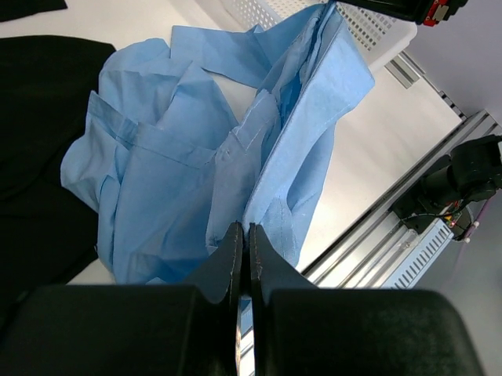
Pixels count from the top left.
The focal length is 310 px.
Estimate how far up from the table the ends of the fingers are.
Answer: 295 mm
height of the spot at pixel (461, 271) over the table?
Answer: 0 mm
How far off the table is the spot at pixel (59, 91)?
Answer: 28 mm
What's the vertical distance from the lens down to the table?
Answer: 436 mm
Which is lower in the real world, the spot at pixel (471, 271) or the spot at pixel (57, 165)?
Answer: the spot at pixel (471, 271)
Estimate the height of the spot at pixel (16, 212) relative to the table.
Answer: 30 mm
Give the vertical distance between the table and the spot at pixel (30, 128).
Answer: 34 mm
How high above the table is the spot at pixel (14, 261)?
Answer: 33 mm
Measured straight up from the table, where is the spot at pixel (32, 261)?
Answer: 29 mm
